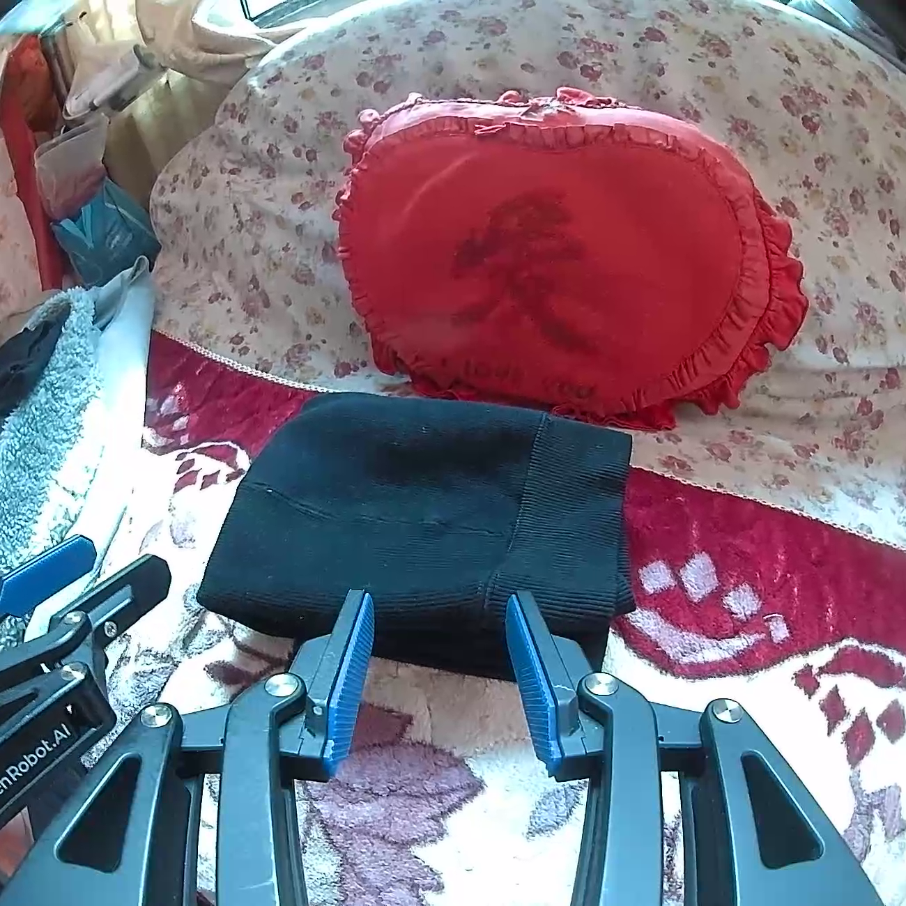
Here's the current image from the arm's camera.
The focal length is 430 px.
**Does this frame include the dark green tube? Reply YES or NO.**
NO

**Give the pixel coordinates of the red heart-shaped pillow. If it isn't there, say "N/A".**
(562, 258)

